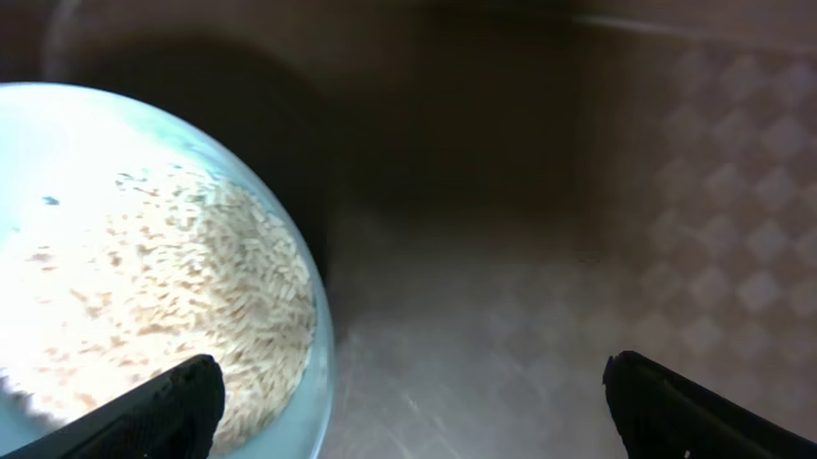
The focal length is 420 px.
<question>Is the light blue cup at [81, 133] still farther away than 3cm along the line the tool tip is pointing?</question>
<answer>yep</answer>
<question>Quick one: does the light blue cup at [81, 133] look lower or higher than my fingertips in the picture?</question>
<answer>higher</answer>
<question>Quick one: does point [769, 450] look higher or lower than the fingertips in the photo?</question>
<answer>lower</answer>
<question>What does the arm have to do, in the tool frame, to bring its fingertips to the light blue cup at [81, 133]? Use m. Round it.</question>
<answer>0.09m left; 0.05m up; 0.04m forward</answer>
